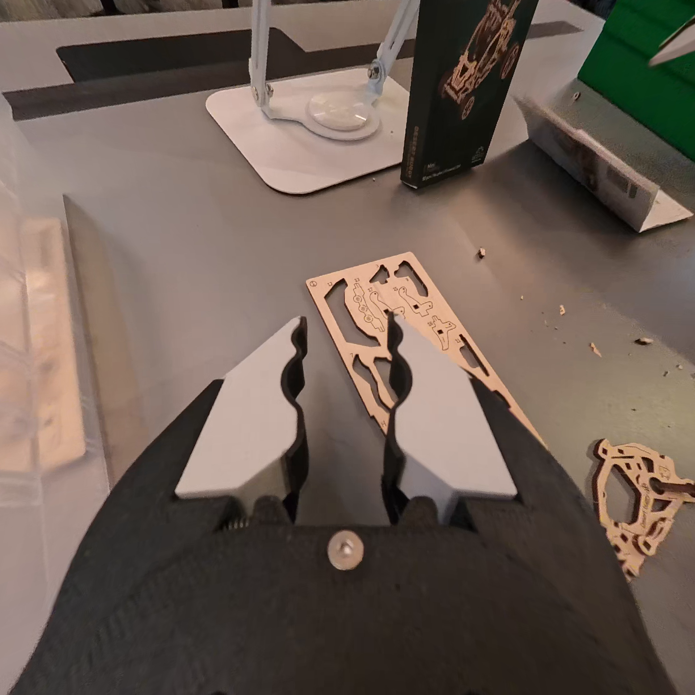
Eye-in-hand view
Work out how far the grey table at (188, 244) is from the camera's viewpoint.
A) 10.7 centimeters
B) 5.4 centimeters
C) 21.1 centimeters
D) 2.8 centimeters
C
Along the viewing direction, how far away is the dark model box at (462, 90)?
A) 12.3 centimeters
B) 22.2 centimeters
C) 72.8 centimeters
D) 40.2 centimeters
B
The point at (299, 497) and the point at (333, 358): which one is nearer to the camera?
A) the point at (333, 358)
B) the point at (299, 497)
B
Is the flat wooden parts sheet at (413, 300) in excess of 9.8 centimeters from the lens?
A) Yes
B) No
A
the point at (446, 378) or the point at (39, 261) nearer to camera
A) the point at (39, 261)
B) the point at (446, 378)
B
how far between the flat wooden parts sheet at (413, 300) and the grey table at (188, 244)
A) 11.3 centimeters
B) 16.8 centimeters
B
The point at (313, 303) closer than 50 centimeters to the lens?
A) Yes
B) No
A
